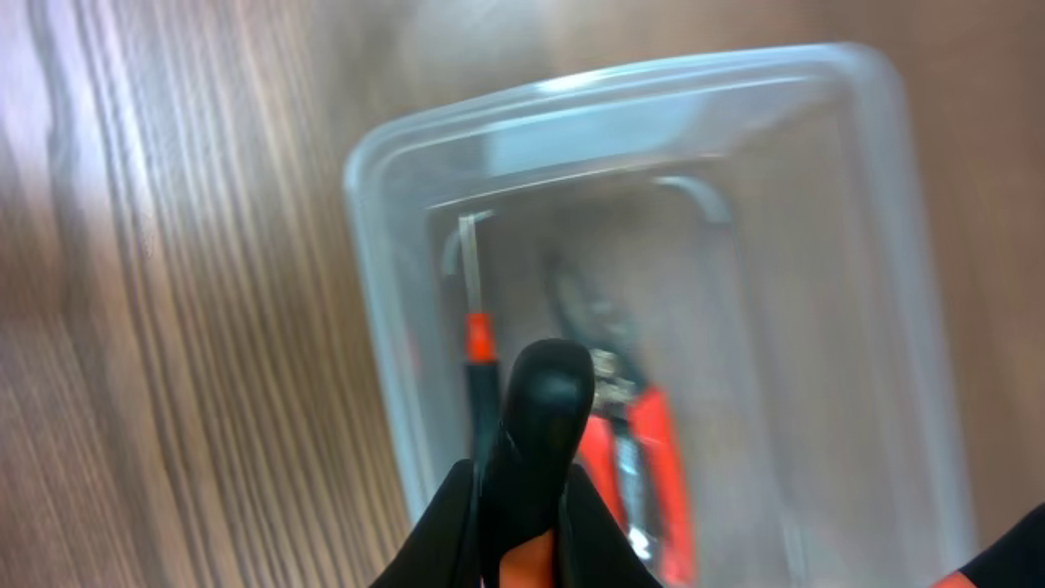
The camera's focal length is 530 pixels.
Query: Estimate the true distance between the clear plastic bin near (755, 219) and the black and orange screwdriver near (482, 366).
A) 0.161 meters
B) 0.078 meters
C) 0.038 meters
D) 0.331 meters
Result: A
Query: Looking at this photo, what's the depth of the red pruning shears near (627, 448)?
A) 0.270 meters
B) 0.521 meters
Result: A
